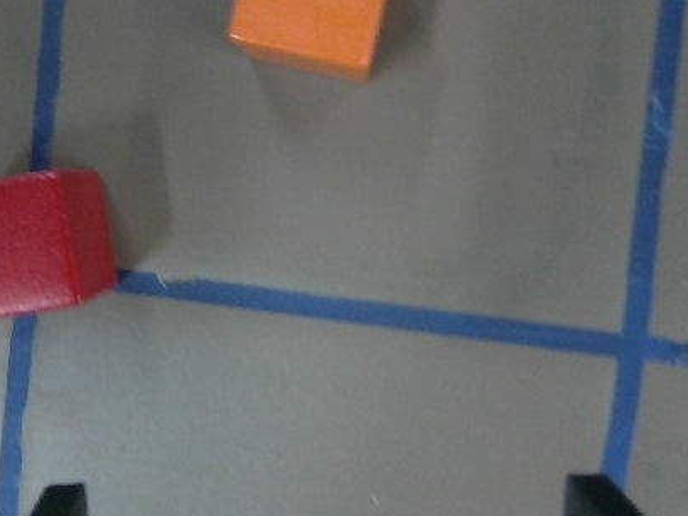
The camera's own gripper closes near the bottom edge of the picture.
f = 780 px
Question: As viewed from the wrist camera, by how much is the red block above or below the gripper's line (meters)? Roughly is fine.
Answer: 0.04 up

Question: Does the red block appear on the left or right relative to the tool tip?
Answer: left

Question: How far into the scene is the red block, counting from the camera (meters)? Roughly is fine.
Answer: 0.28

